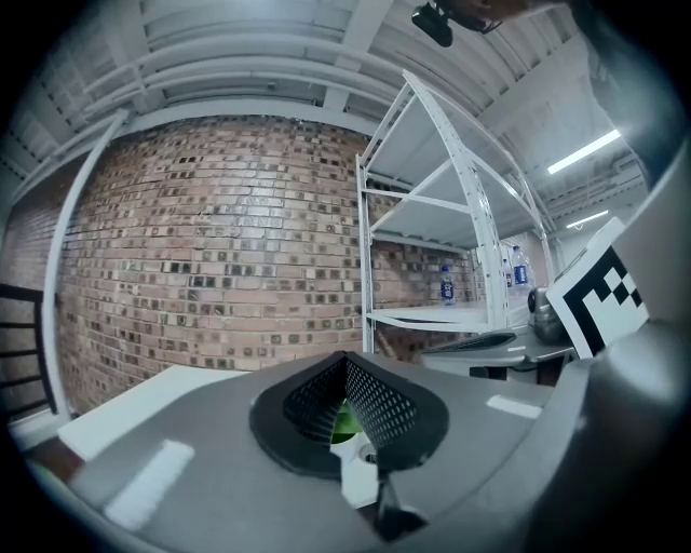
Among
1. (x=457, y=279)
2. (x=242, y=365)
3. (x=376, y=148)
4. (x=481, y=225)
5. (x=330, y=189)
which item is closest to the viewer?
(x=481, y=225)

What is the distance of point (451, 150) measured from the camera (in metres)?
0.30

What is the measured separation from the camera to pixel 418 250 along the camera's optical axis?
100.4 cm

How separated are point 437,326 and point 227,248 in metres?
0.86

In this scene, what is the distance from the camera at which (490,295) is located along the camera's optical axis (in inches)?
9.80

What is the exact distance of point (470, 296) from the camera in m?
1.11

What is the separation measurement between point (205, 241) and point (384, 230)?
901mm

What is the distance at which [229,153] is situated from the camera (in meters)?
0.71

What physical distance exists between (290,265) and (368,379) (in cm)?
71.6

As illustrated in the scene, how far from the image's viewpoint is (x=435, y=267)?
103.1 centimetres

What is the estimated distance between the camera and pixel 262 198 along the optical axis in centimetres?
74.1

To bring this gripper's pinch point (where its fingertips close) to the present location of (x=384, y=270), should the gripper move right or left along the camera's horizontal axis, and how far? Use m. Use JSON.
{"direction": "right", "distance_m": 0.207}

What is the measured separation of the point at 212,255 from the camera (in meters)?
0.62

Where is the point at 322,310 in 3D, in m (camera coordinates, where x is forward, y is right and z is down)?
(0.744, -0.113, 0.171)

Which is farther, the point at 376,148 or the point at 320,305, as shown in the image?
the point at 376,148

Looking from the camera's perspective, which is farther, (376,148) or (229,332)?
(376,148)

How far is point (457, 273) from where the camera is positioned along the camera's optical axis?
1099 mm

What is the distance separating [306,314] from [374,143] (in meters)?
0.96

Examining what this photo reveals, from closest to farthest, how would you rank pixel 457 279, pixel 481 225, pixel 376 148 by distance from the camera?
pixel 481 225 < pixel 376 148 < pixel 457 279

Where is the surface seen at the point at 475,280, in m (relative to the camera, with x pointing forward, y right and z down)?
(1.093, 1.022, 0.050)

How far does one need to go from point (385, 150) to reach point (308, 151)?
1.585 ft

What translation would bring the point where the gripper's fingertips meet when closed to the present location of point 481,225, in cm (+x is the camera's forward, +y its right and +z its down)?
(15.4, 26.1, -15.1)

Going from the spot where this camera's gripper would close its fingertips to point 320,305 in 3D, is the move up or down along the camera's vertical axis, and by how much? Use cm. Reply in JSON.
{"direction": "down", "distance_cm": 9.3}

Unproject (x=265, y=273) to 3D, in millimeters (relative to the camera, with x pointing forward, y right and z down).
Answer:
(690, -367, -1)

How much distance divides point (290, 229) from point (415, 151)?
806 mm

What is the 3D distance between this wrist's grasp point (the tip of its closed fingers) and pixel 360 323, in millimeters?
712

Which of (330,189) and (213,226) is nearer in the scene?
(213,226)
